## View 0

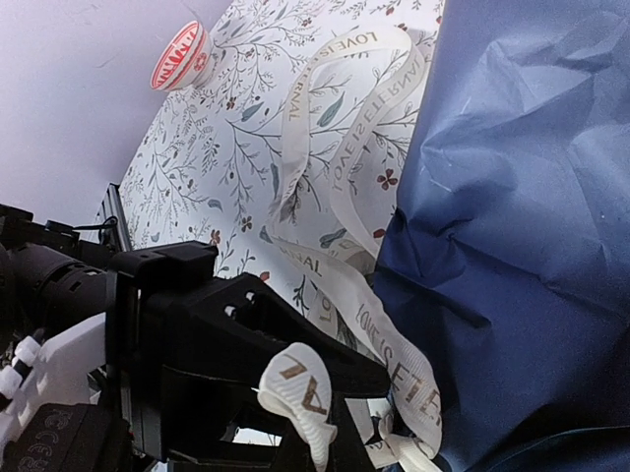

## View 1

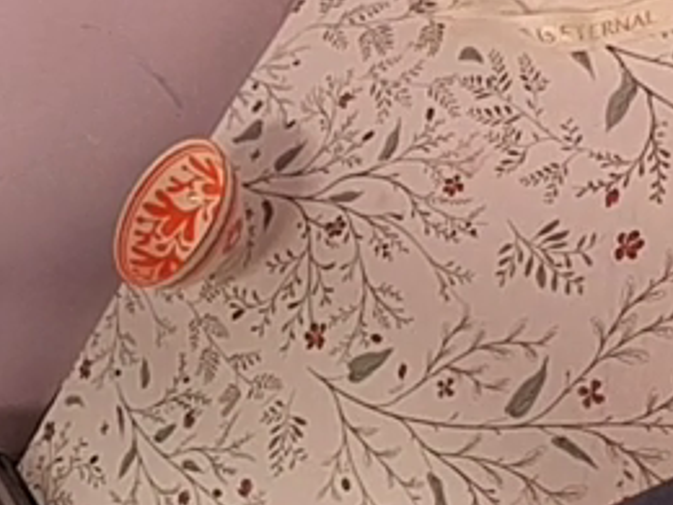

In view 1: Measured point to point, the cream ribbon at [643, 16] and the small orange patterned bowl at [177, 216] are thirty-five centimetres apart.
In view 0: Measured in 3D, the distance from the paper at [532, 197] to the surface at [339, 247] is thirteen centimetres.
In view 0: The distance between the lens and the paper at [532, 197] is eleven centimetres.
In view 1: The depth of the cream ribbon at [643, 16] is forty-nine centimetres.
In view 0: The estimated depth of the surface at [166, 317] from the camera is nine centimetres.
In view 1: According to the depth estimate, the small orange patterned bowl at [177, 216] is sixty-three centimetres from the camera.
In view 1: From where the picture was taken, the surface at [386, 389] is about fifty centimetres away.
